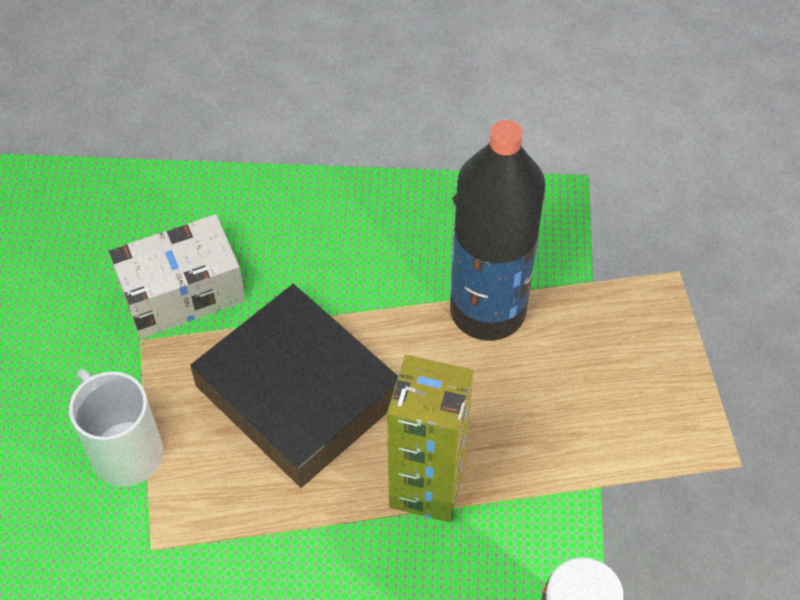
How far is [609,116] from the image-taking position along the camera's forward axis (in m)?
2.625

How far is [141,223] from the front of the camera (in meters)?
1.568

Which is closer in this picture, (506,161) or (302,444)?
(506,161)

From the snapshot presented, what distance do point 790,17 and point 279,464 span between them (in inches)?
72.92

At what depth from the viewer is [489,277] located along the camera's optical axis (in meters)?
1.368

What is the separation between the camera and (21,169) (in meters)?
1.612

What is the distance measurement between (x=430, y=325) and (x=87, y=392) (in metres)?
0.390

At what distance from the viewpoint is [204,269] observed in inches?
56.86

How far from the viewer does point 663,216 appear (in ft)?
8.173

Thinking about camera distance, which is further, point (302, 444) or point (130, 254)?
point (130, 254)

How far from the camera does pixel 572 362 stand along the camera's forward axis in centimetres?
146.1

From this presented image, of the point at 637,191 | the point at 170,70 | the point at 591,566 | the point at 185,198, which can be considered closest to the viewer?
the point at 591,566

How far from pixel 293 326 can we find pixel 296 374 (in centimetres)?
6.0

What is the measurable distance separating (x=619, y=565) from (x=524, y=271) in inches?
35.26

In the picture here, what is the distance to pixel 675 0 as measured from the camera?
2799mm

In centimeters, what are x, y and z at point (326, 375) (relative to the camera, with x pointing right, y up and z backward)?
(-7.8, -8.0, -139.6)

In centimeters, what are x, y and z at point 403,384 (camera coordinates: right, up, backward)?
(0.3, -7.8, -120.4)
